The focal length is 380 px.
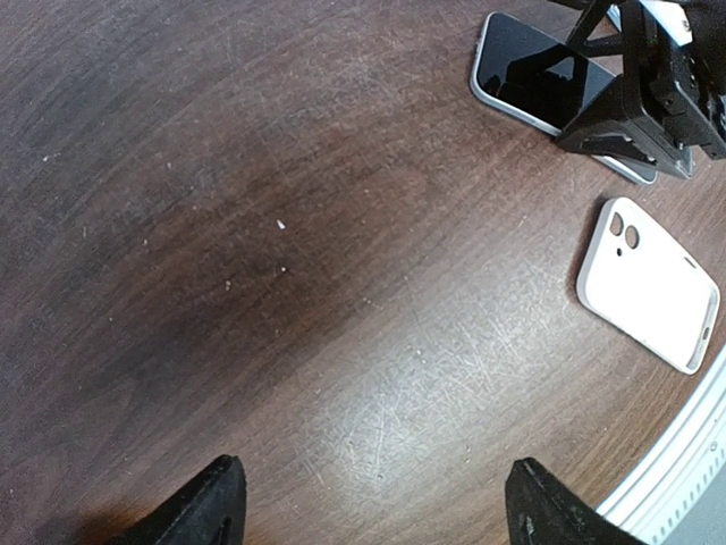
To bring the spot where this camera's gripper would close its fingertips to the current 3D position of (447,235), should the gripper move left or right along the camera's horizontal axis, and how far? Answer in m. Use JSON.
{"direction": "right", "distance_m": 0.037}

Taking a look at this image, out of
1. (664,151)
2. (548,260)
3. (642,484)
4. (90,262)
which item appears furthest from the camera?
(642,484)

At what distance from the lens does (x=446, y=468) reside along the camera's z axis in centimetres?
19.7

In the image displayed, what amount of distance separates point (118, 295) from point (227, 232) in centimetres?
6.8

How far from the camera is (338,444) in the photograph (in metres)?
0.19

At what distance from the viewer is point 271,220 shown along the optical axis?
0.589ft

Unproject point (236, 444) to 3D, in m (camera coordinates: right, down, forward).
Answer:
(-0.071, 0.083, 0.178)

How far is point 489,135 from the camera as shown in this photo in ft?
0.65

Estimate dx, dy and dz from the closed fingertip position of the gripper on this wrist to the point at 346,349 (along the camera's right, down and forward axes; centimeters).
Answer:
(-1.4, -2.1, 9.4)

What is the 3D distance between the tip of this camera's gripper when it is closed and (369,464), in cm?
10.6

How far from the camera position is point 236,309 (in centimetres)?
17.8

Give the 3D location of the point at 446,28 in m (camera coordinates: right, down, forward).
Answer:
(0.044, -0.153, 0.192)

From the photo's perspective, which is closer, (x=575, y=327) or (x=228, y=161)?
(x=228, y=161)

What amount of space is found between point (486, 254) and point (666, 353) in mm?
173

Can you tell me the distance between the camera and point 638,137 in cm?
13.5

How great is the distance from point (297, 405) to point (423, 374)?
0.07 metres

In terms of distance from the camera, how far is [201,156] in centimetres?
17.2

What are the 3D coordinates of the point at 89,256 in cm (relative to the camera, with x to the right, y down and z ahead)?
(-15.0, -1.5, 16.3)

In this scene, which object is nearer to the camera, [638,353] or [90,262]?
[90,262]

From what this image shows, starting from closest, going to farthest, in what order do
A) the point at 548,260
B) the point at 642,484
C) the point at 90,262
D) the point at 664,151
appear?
1. the point at 664,151
2. the point at 90,262
3. the point at 548,260
4. the point at 642,484

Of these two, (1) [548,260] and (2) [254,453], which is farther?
(1) [548,260]

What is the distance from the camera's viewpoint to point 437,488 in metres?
0.20

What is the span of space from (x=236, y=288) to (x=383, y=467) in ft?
0.40

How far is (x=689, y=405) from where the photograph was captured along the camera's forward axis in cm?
23.3

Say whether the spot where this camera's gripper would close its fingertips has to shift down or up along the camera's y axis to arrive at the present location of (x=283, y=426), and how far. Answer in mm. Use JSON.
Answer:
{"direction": "down", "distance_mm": 19}

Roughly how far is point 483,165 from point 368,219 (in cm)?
7.2

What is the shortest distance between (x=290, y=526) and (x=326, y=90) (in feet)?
0.78
